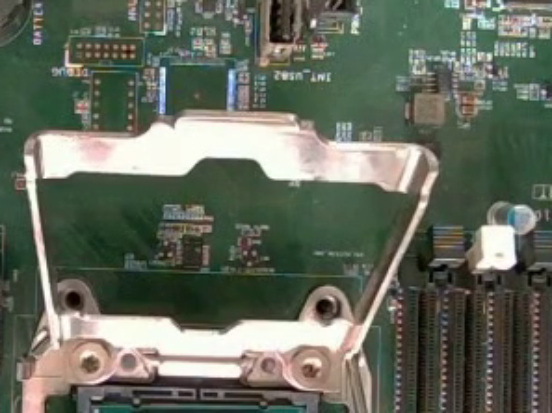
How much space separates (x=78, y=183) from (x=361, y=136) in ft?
0.209

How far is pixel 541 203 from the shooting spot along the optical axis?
0.176 metres

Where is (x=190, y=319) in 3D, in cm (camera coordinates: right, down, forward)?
(-1.9, 2.5, 16.1)

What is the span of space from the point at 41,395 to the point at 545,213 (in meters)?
0.118

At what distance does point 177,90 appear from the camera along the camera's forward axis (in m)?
0.163

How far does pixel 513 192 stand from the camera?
0.175 meters

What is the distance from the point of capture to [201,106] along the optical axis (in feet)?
0.537

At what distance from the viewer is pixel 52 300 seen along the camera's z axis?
0.503 feet

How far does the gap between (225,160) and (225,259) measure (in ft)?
0.073

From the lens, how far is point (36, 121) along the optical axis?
0.515ft

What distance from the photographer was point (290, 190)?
16.6cm

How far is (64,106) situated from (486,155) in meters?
0.095

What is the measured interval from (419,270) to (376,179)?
2.2cm

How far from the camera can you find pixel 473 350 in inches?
6.54

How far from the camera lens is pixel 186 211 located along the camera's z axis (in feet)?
0.531

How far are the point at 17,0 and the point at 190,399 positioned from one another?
0.093m

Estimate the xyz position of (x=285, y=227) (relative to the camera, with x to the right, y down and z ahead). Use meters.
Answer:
(0.002, 0.005, 0.165)

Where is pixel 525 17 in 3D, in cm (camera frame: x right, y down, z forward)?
(5.5, -4.3, 17.7)
